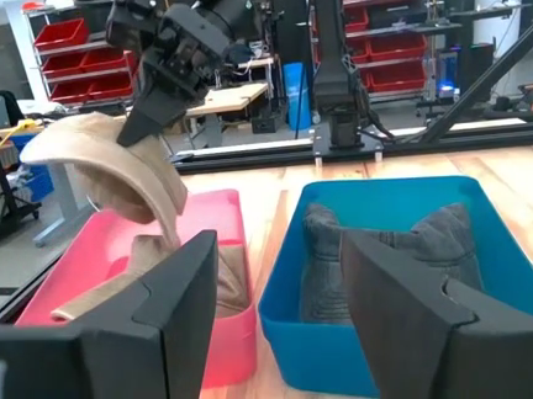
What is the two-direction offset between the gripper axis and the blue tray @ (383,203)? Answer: right 15 cm, down 13 cm
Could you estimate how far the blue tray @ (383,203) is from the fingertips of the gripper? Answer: 40 cm
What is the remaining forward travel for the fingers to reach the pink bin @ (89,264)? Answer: 31 cm
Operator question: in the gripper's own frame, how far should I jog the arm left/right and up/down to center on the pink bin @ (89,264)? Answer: left 20 cm, down 20 cm
